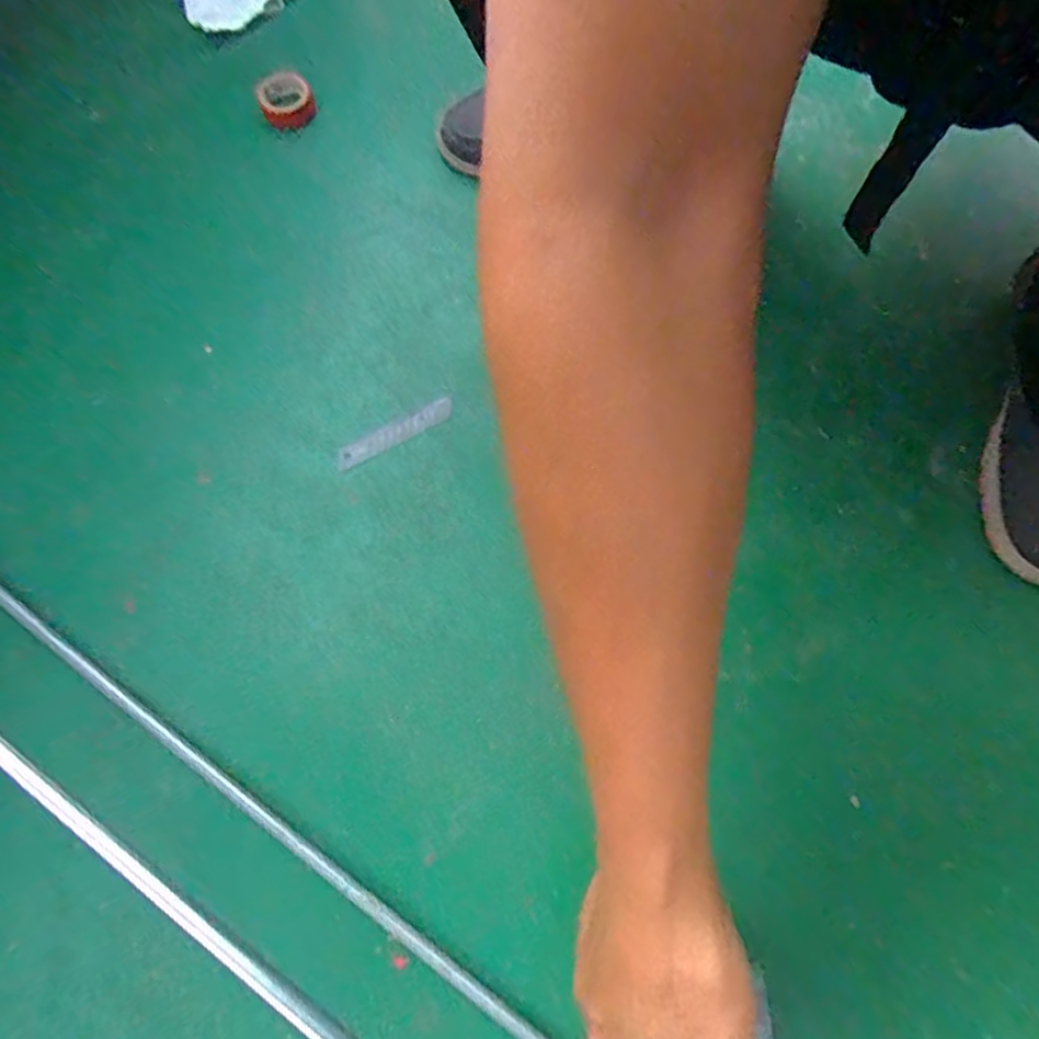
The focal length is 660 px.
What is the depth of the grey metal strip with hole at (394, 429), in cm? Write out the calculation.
Edges: (338, 463), (452, 404)
Actual span: about 9.9 cm
Span in the image = sqrt((452 - 338)^2 + (463 - 404)^2) = 128 px
Distance from the camera = focal length * actual span / span in the image = 660 * 9.9 / 128 = 51.0 cm
